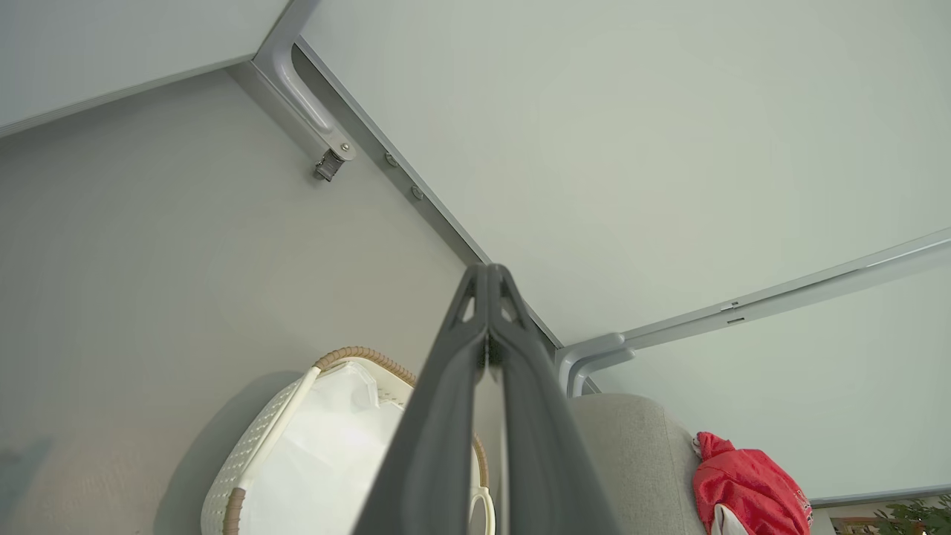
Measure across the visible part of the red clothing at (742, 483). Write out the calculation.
Real span ≈ 16.6 cm
Edge pixels: (692, 483), (796, 483)
Span in the image = 796 − 692 = 104 px
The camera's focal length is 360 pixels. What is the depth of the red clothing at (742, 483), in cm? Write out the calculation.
Depth = focal length × real span ÷ span in the image = 360 × 16.6 ÷ 104 = 57.5 cm
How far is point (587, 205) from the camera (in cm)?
76.4
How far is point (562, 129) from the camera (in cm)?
68.4
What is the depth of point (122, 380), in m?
0.375
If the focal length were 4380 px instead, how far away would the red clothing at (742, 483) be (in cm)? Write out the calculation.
Depth = focal length × real span ÷ span in the image = 4380 × 16.6 ÷ 104 = 699.1 cm
